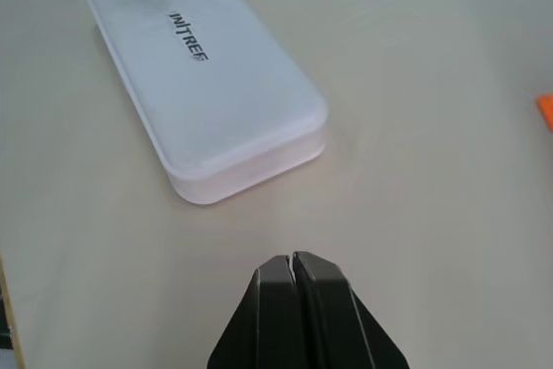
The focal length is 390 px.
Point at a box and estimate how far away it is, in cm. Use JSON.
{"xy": [210, 86], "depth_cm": 16.1}
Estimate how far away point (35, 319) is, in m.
0.146
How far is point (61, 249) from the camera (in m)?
0.159
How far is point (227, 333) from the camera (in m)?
0.068
